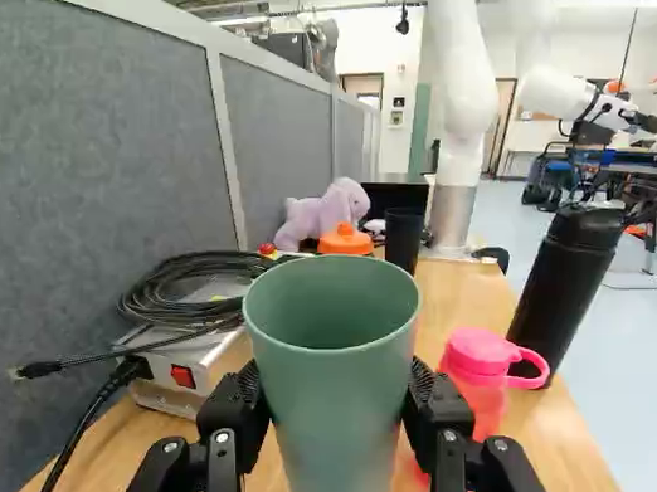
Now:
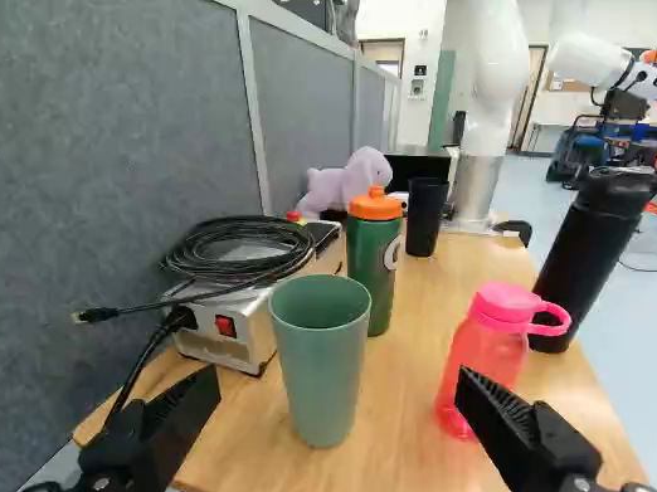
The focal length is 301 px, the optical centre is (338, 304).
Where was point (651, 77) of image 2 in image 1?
[615, 108]
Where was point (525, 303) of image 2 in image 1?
[500, 353]
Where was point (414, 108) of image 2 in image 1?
[394, 137]
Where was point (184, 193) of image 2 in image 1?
[148, 229]
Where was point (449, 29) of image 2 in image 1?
[425, 65]
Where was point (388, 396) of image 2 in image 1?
hidden
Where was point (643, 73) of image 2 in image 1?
[608, 105]
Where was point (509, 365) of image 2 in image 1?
[487, 417]
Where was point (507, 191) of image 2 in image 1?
[485, 214]
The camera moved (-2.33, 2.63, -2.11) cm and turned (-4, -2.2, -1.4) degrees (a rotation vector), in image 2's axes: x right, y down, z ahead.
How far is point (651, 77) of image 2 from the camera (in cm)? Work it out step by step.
Same point in image 1: (615, 108)
Lens distortion: too large to triangulate
Depth ≈ 63.2 cm
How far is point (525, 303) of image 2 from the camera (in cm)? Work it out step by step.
Same point in image 1: (500, 353)
Lens distortion: small
Without the rotation = (500, 353) rotated by (4, 2.2, 1.4) degrees = (513, 337)
Disparity in y = 337 - 303 = 34 px
Pixels from centre = 337 - 304 = 33 px
Depth = (focal length * move down - pixels from centre * move ahead) / disparity = (301 * 2.63 - 33 * (-2.11)) / 34 = (791.63 - (-69.63)) / 34 = 861.26 / 34 = 25.3 cm
